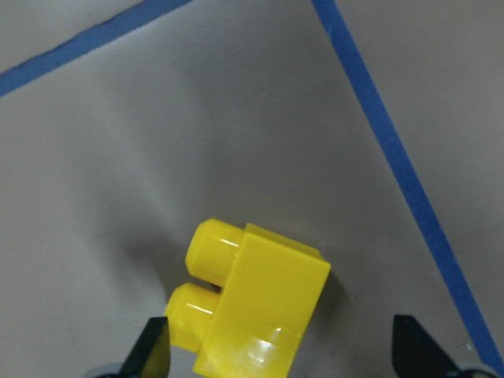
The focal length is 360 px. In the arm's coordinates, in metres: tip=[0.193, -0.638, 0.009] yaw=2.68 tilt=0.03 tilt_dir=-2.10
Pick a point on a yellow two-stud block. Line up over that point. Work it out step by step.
Yellow two-stud block: pixel (244, 330)
Going straight down, the gripper lands at: (282, 321)
Error right in the image ≈ -0.016 m
Error up in the image ≈ 0.005 m (measured parallel to the ground, though from here the point appears below the landing spot)
Image right, in the arm's axes = (cos(yaw), sin(yaw)) = (cos(2.68), sin(2.68)) = (-0.895, 0.445)
Image up, in the arm's axes = (-sin(yaw), cos(yaw)) = (-0.445, -0.895)
Move = error right × image right + error up × image up = -0.016 × (-0.895, 0.445) + 0.005 × (-0.445, -0.895) = (0.012, -0.012) m
New position = tip + move = (0.193, -0.638) + (0.012, -0.012) = (0.205, -0.650) m
Distance to move = √(0.012² + (-0.012)²) = 0.017 m
Lined up before the move (within 0.02 m)? 0.017 < 0.02, so yes
